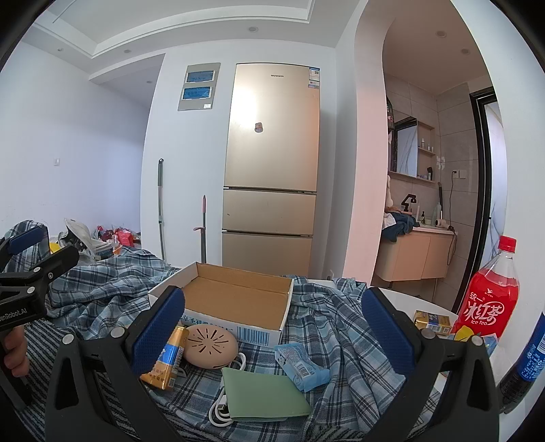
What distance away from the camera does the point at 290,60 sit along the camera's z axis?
4.796ft

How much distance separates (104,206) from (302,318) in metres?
3.346

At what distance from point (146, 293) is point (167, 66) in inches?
85.90

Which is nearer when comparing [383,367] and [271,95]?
[383,367]

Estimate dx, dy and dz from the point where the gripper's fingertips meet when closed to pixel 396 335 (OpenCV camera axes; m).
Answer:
(0.050, 0.008, -0.063)

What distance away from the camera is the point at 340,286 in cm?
49.5

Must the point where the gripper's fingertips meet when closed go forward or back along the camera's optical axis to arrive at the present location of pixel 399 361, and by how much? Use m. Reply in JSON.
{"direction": "back", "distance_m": 0.070}

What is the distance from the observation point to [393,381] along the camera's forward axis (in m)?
0.173

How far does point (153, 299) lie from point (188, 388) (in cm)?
18.1

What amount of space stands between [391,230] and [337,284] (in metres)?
0.988

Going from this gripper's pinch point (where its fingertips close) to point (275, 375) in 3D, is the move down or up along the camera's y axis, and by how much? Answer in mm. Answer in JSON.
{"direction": "down", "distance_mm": 149}

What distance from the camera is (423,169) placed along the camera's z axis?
1.603m

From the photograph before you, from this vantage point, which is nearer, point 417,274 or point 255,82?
point 255,82

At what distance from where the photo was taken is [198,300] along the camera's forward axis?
389 millimetres

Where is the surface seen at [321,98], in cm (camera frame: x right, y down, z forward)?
(43.5, -112.8, 154.1)

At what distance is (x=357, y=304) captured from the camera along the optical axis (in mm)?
361

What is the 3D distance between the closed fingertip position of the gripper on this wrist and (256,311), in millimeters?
280

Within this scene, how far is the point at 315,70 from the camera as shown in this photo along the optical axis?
102.0cm

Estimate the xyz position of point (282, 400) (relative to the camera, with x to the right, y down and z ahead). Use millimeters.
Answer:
(11, 189, 169)

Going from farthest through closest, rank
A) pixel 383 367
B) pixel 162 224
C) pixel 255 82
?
pixel 162 224
pixel 255 82
pixel 383 367

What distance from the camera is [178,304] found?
9.7 cm

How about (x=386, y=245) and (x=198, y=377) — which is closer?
(x=198, y=377)

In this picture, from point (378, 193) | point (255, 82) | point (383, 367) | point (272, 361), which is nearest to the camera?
point (383, 367)

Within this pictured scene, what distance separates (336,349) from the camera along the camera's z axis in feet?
0.855

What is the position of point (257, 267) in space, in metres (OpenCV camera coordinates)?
(-0.084, 0.238, 1.230)

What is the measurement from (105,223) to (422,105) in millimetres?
4417

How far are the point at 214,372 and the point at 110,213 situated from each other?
3.410m
